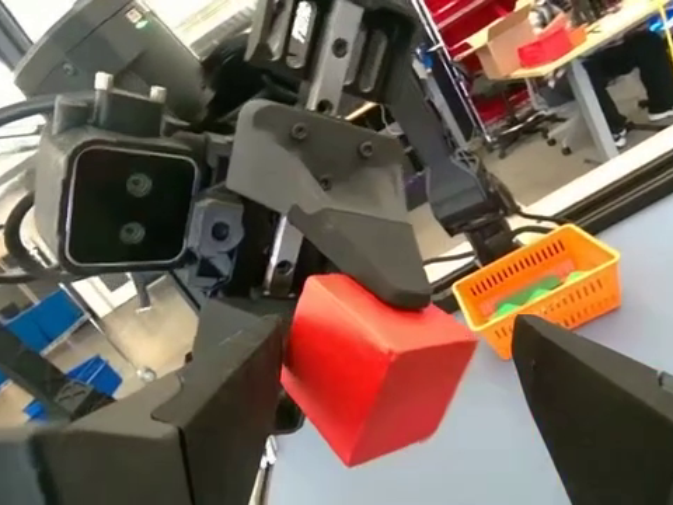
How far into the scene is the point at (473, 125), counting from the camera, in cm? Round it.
406 cm

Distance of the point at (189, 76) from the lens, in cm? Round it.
22 cm

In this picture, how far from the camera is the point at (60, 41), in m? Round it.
0.19 m

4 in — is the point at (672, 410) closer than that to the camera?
yep

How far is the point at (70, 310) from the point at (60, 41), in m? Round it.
3.83 m

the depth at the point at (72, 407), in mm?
615 mm

